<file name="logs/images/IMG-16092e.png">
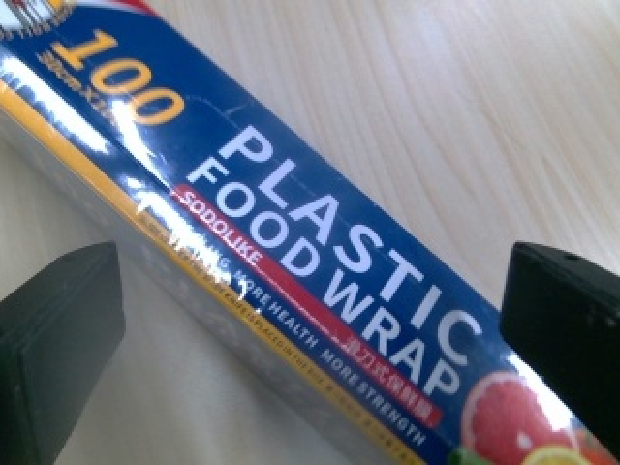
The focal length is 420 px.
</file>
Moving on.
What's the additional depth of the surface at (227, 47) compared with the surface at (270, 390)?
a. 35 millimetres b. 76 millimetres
a
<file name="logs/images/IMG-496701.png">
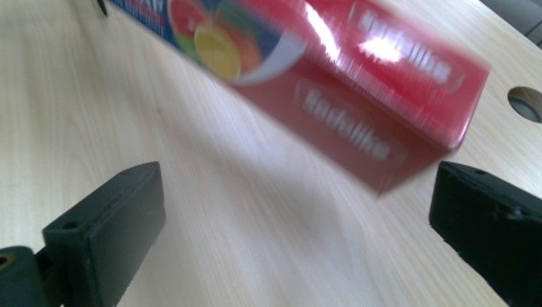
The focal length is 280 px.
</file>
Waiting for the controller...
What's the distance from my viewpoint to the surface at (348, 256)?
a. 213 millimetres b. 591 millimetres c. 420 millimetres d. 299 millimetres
a
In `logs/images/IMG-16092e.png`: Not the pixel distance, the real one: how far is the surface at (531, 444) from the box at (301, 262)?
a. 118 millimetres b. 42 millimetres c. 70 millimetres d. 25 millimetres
c
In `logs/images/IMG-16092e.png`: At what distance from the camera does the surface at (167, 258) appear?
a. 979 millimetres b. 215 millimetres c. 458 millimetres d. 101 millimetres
d
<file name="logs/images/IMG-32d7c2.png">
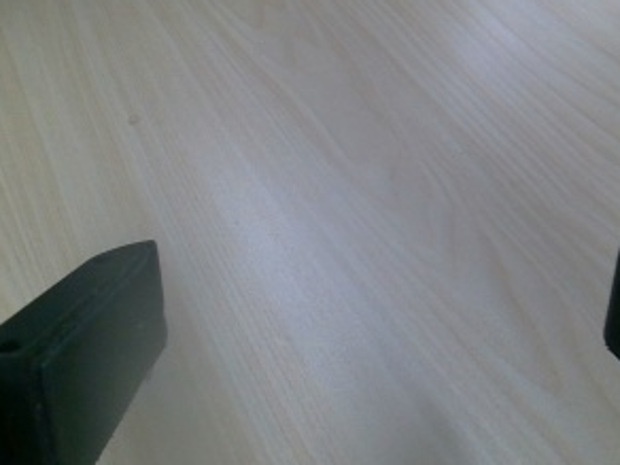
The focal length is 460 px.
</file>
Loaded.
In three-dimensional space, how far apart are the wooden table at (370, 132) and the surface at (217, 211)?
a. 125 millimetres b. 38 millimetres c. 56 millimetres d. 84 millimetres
d
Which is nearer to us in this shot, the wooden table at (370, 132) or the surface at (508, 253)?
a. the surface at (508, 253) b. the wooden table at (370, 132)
a
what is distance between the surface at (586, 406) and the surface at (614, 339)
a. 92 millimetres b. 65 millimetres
a
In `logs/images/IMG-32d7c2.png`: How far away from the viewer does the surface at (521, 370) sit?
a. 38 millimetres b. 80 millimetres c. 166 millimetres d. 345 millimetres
c
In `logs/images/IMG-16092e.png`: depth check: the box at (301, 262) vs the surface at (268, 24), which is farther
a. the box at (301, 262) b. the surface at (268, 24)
b
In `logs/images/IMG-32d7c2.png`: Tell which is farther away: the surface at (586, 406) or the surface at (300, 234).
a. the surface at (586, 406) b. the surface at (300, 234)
b
